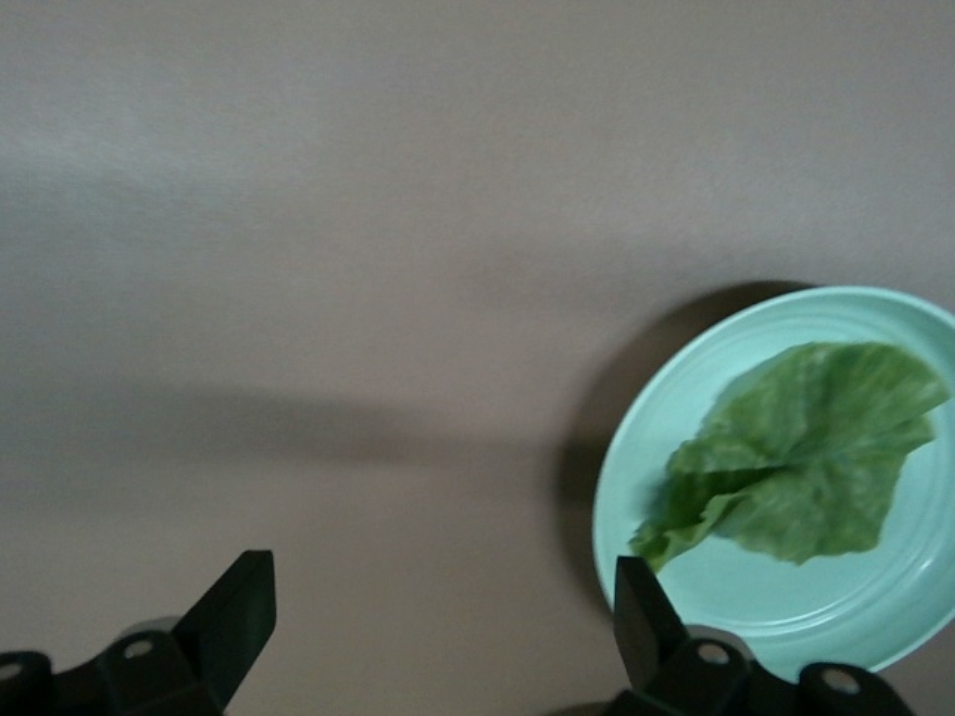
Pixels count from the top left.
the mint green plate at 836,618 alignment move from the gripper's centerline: 0.192 m to the right / 0.080 m down
